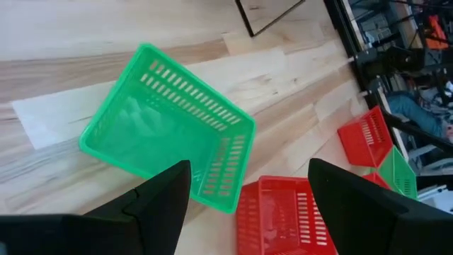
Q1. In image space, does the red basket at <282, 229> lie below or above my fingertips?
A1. Below.

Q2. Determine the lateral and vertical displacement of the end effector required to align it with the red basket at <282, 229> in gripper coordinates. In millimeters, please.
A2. 70 mm right; 205 mm down.

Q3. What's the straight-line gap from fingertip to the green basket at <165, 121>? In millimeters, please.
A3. Roughly 183 mm.

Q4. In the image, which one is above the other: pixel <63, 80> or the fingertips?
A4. Pixel <63, 80>.

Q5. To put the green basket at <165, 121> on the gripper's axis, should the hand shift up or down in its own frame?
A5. Down.

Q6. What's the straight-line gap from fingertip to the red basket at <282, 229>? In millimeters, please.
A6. Roughly 280 mm.

